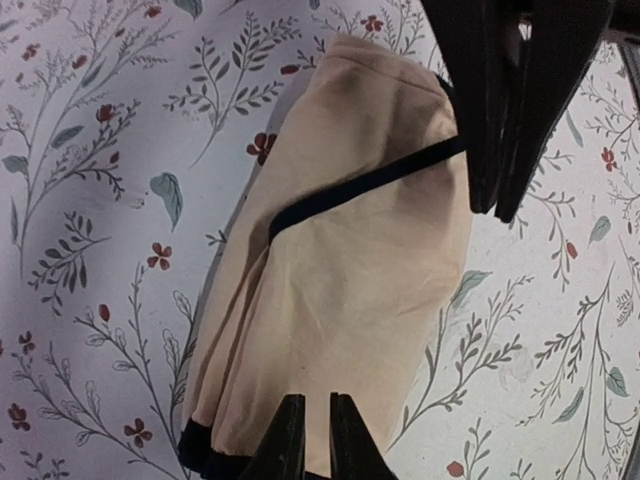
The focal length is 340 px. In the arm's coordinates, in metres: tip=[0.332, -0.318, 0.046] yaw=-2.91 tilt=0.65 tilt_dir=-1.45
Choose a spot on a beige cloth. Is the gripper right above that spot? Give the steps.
Beige cloth: pixel (316, 314)
Going straight down, the gripper lands at: (312, 385)
Gap right in the image ≈ 0.001 m
Gap up in the image ≈ 0.027 m
Image right, in the arm's axes = (cos(yaw), sin(yaw)) = (cos(-2.91), sin(-2.91)) = (-0.973, -0.230)
Image up, in the arm's axes = (-sin(yaw), cos(yaw)) = (0.230, -0.973)
Move = gap right × image right + gap up × image up = 0.001 × (-0.973, -0.230) + 0.027 × (0.230, -0.973) = (0.005, -0.027) m
Goal = tip + move = (0.332, -0.318) + (0.005, -0.027) = (0.337, -0.345) m
Length of the move = √(0.005² + (-0.027)²) = 0.027 m
Lined up (within 0.02 m)? 0.027 ≥ 0.02, so no
